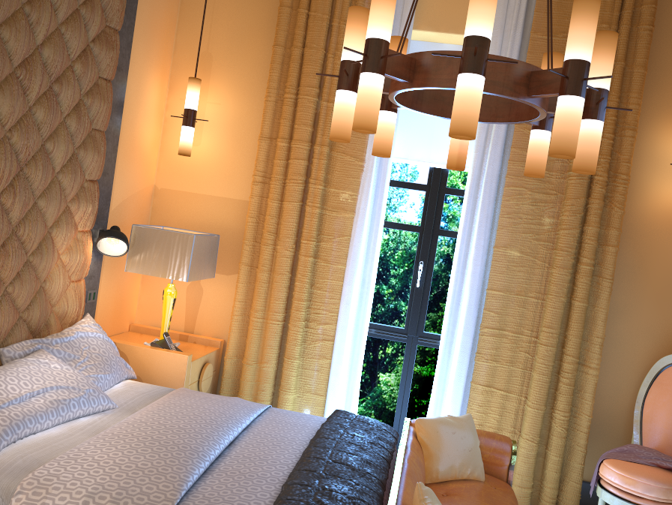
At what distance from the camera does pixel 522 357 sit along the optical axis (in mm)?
4303

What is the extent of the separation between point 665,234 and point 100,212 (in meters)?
3.56

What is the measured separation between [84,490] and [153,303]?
8.41ft

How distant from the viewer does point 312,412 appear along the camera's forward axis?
14.9ft

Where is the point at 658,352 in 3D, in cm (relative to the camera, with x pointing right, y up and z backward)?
(208, -64, -430)

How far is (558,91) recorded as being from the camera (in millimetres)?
2257

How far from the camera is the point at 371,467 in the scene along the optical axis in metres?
2.91

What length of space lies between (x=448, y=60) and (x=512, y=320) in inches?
94.0

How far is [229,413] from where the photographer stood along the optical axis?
332cm

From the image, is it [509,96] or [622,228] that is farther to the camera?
[622,228]

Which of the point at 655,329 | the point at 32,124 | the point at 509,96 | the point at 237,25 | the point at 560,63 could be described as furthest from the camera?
the point at 237,25

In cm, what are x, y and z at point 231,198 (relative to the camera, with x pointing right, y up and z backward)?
(-75, 38, -473)

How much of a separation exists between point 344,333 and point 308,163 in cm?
116

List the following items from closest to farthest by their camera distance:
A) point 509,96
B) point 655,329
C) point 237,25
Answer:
1. point 509,96
2. point 655,329
3. point 237,25

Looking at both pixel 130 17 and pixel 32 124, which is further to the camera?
pixel 130 17

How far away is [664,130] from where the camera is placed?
428 cm

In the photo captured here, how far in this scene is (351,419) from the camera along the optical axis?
11.6ft

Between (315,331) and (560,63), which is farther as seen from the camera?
(315,331)

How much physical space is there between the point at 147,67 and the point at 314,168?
131 cm

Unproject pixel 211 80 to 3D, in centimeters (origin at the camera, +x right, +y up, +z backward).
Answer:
(-89, 123, -474)

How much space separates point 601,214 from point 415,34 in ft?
5.72

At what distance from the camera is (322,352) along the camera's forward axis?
4508 mm

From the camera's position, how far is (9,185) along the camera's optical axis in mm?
3124
